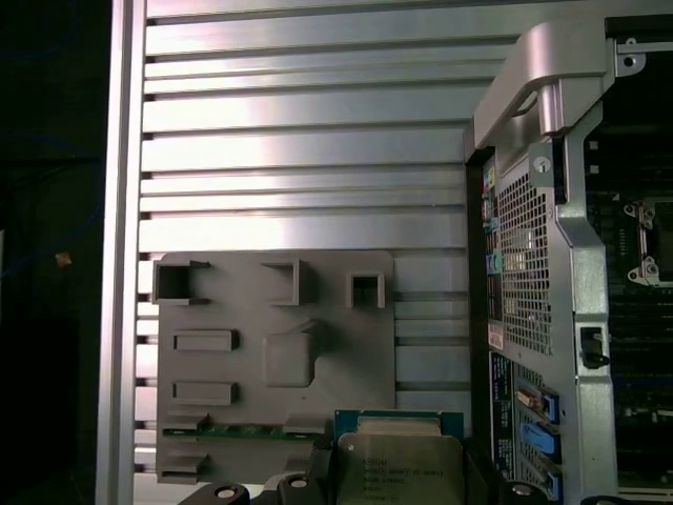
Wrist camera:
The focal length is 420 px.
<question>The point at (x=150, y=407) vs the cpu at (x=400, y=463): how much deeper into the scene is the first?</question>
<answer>Roughly 26.4 centimetres.</answer>
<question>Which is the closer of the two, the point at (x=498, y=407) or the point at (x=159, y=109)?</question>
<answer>The point at (x=498, y=407) is closest.</answer>
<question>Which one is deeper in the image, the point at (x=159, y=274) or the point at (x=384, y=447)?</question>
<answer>The point at (x=159, y=274) lies farther out.</answer>
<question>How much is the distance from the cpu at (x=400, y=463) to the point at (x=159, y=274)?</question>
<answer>My estimate is 28.8 centimetres.</answer>
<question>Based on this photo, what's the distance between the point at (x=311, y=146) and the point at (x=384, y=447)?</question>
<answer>I get 31.5 centimetres.</answer>
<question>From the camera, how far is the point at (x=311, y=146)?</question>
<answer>Looks like 39.3 centimetres.</answer>
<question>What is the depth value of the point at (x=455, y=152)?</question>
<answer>About 38.1 centimetres.</answer>
